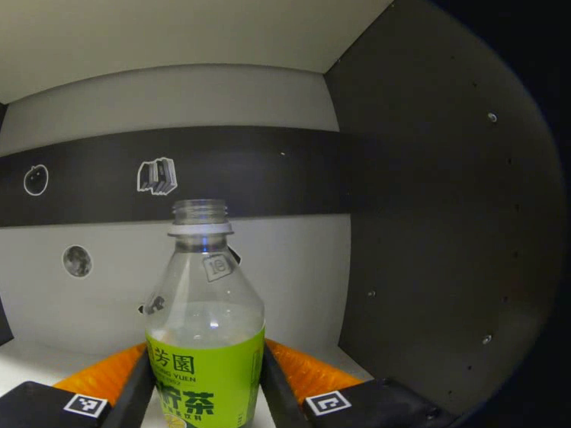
> between the spot at (360, 70) and the spot at (385, 365) which is further from camera
the spot at (360, 70)
> Report the depth value at the spot at (238, 189). Roughly is fine.
about 0.26 meters
> Depth reading at the spot at (33, 321)? Roughly is fine.
about 0.16 meters
